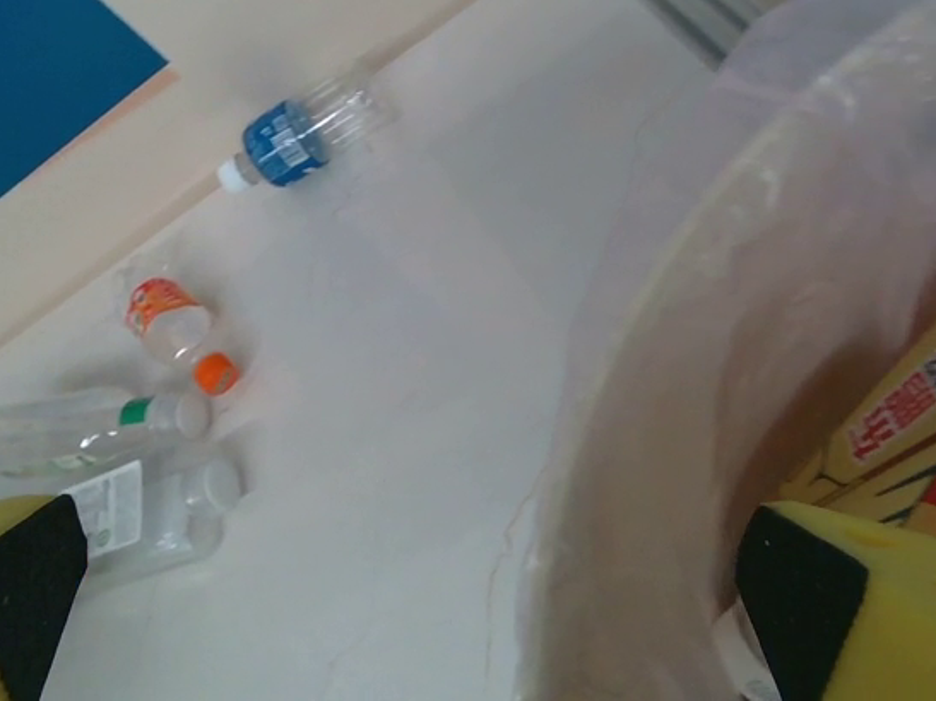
The distance between the lens and the white label at pixel x=108, y=500 is 493 mm.
Taking depth into account, the white label at pixel x=108, y=500 and the orange cap at pixel x=216, y=375 are 118 mm apart.
The actual length of the blue-labelled bottle at pixel x=307, y=129 is close to 158 mm.
The blue-labelled bottle at pixel x=307, y=129 is roughly 62 mm across.
